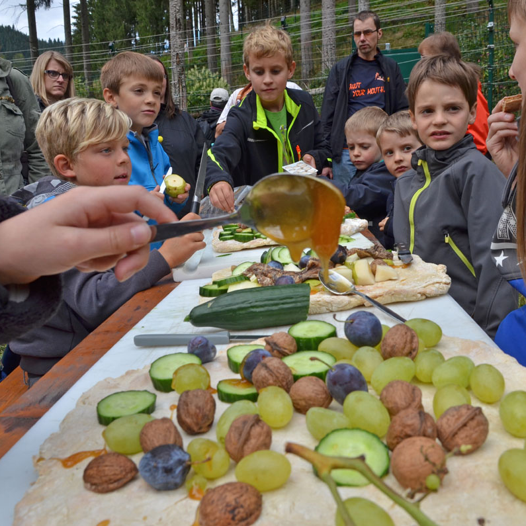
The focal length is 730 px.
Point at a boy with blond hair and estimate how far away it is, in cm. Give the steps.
Position in the image: (86, 163)
Edge pixels: (41, 376), (93, 102)
Apparent span = √((93 - 41)² + (376 - 102)²) = 279 px
Real span ≈ 50.6 cm
Distance from the camera = focal length × real span / apparent span = 730 × 50.6 / 279 = 132.4 cm
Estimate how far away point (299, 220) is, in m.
0.81
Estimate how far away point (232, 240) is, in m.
1.60
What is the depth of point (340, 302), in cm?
105.1
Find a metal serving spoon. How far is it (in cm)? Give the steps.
Position in the image: (349, 288)
Edge pixels: (319, 273), (406, 320)
Apparent span = √((406 - 319)² + (320 - 273)²) = 99 px
Real span ≈ 14.5 cm
Distance from the camera = focal length × real span / apparent span = 730 × 14.5 / 99 = 106.9 cm
